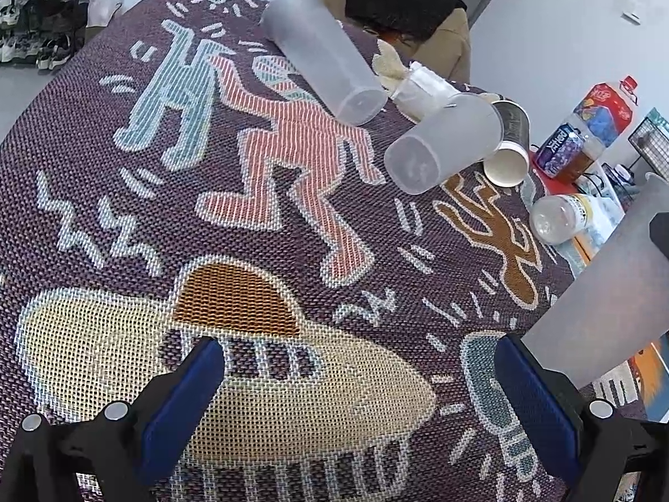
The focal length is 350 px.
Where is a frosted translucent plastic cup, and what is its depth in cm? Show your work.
Location: (459, 134)
Edge pixels: (425, 116), (460, 170)
Span in the image = √((460 - 425)² + (170 - 116)²) = 64 px
True span ≈ 6.2 cm
Distance from the camera = focal length · true span / span in the image = 350 · 6.2 / 64 = 33.9 cm
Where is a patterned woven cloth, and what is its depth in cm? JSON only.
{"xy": [177, 192], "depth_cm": 19.8}
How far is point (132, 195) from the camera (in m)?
0.178
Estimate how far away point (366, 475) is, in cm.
14.9
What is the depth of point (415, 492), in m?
0.153
